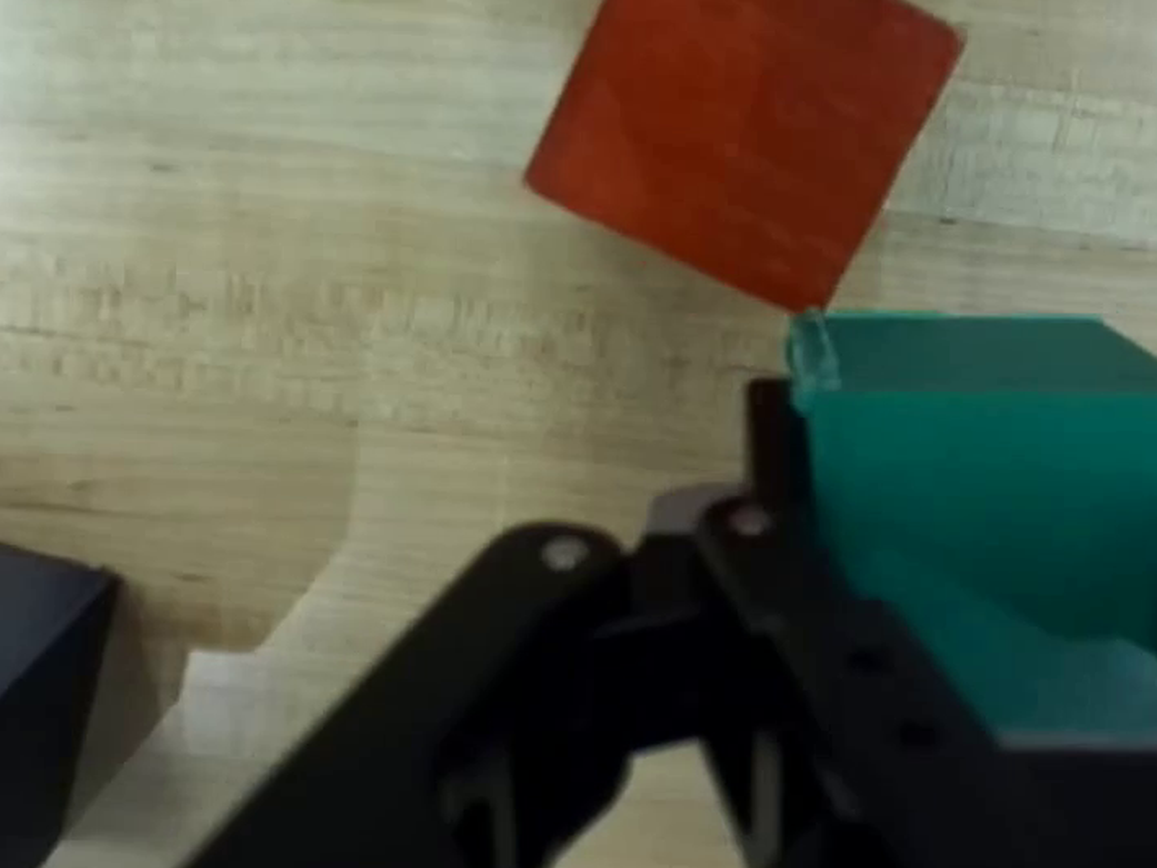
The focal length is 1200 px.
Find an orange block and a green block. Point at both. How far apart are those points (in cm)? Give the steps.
Orange block: at (754, 87), depth: about 17.3 cm
Green block: at (1007, 429), depth: about 14.0 cm
Difference across the image: about 5.5 cm
Depth difference = 17.3 - 14.0 = 3.3 cm
Distance = sqrt(difference across the image^2 + depth difference^2) = sqrt(5.5^2 + 3.3^2) = 6.4 cm
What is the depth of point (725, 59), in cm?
17.2
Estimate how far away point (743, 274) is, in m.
0.181
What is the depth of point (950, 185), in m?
0.232
